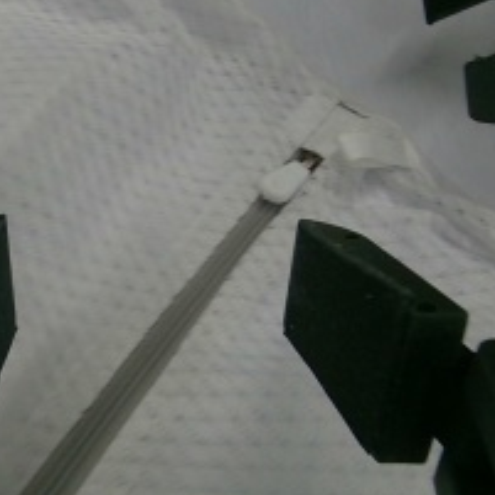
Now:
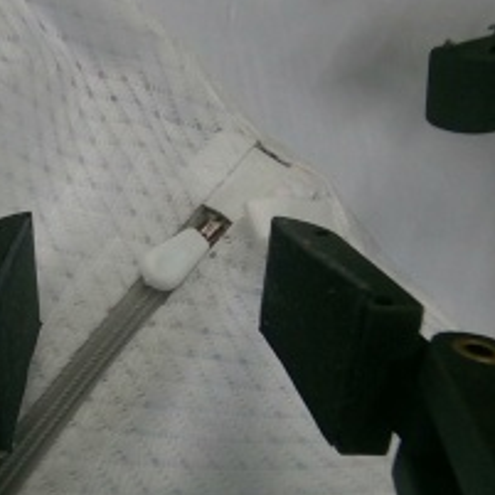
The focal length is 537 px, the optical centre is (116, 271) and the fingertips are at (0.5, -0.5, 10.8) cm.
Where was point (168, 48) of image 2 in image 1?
[268, 35]
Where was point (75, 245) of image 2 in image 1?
[208, 176]
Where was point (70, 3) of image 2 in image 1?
[194, 6]
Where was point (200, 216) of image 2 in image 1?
[300, 154]
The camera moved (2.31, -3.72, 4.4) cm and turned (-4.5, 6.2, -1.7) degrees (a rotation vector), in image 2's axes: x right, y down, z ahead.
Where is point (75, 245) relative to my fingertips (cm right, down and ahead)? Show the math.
Match in image 1: (208, 176)
Lens distortion: small
Without the rotation = (208, 176) rotated by (4.5, -6.2, 1.7) degrees = (153, 135)
Disparity in y = 135 - 245 = -110 px
Pixels from centre = 135 - 271 = -136 px
Depth = (focal length * move down - pixels from centre * move ahead) / disparity = (537 * (-3.72) - (-136) * 4.4) / (-110) = (-1997.64 - (-598.4)) / (-110) = -1399.24 / (-110) = 12.7 cm
Right of the camera = (x - centre x) * depth / focal length = (75 - 116) * 12.7 / 537 = -1.0 cm
Down from the camera = (y - centre y) * depth / focal length = (245 - 271) * 12.7 / 537 = -0.6 cm
From the fingertips = (right, down, depth) - fingertips = (-1.0, -0.6, 12.7) - (0.5, -0.5, 10.8) = (-1.5, -0.1, 1.9) cm
Between the fingers? no
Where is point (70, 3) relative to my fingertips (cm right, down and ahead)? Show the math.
Match in image 1: (194, 6)
Lens distortion: small
Without the rotation = (194, 6) rotated by (4.5, -6.2, 1.7) degrees = (146, -44)
Disparity in x = 146 - 70 = 76 px
Pixels from centre = 146 - 116 = 30 px
Depth = (focal length * move right - pixels from centre * move ahead) / disparity = (537 * 2.31 - 30 * 4.4) / 76 = (1240.47 - 132) / 76 = 1108.47 / 76 = 14.6 cm
Right of the camera = (x - centre x) * depth / focal length = (70 - 116) * 14.6 / 537 = -1.3 cm
Down from the camera = (y - centre y) * depth / focal length = (3 - 271) * 14.6 / 537 = -7.3 cm
From the fingertips = (right, down, depth) - fingertips = (-1.3, -7.3, 14.6) - (0.5, -0.5, 10.8) = (-1.8, -6.8, 3.8) cm
Between the fingers? no
